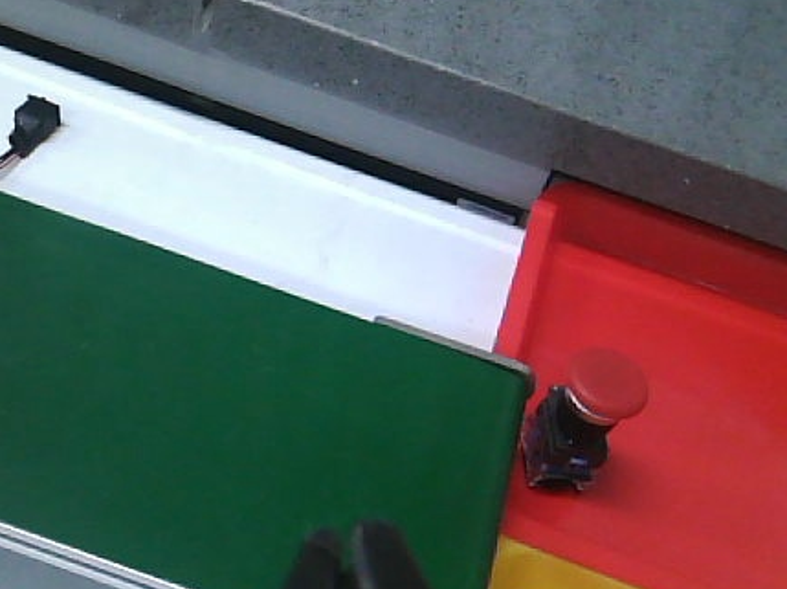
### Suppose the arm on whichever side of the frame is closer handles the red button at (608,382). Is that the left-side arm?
no

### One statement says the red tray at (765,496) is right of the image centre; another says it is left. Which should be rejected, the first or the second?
the second

